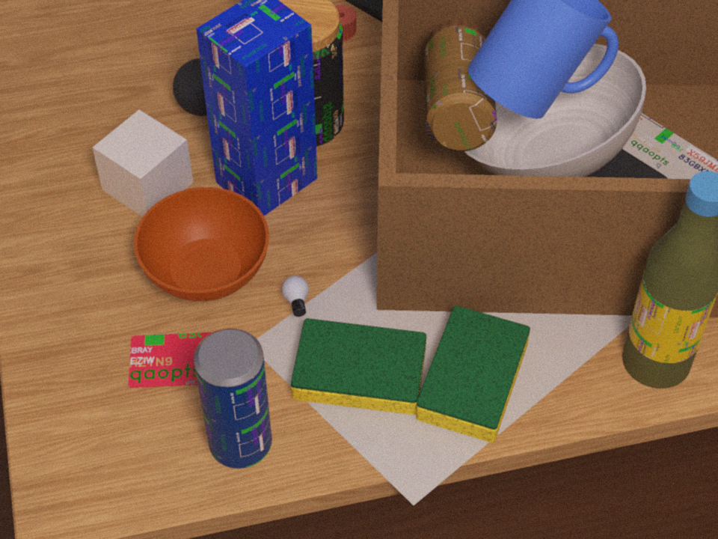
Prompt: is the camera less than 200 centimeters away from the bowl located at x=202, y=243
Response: yes

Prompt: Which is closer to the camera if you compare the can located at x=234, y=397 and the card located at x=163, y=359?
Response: can

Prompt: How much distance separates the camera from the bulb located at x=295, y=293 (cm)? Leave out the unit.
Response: 121

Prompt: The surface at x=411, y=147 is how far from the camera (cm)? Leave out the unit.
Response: 134

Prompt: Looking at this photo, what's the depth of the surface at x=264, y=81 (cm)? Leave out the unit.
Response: 116

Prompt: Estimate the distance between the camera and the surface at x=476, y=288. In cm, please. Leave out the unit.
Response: 120

